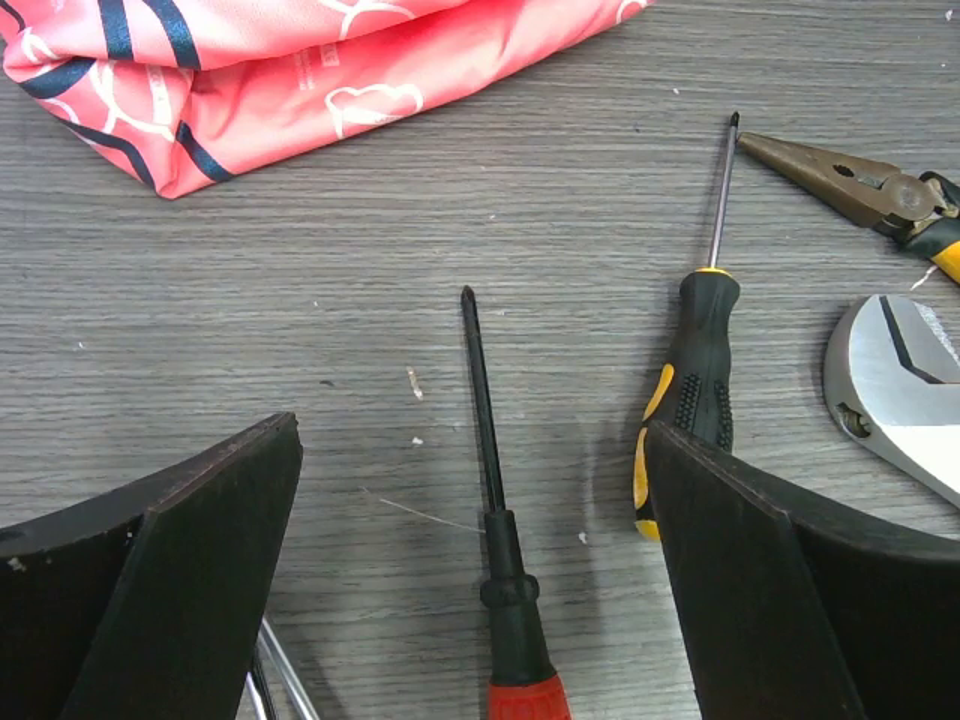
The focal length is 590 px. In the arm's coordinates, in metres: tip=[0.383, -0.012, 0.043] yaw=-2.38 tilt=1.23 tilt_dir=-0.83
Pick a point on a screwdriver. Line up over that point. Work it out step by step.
Screwdriver: at (495, 510)
Where the gripper would land: (466, 450)
Offset right in the image ≈ 0.008 m
Offset up in the image ≈ -0.017 m
Image right, in the arm's axes = (cos(yaw), sin(yaw)) = (cos(-2.38), sin(-2.38)) = (-0.724, -0.690)
Image up, in the arm's axes = (-sin(yaw), cos(yaw)) = (0.690, -0.724)
Move = offset right × image right + offset up × image up = 0.008 × (-0.724, -0.690) + (-0.017) × (0.690, -0.724) = (-0.018, 0.007) m
Target = tip + move = (0.383, -0.012) + (-0.018, 0.007) = (0.365, -0.005) m
Length of the move = √((-0.018)² + 0.007²) = 0.019 m
Lined up already (within 0.02 m)? 0.019 < 0.02, so yes
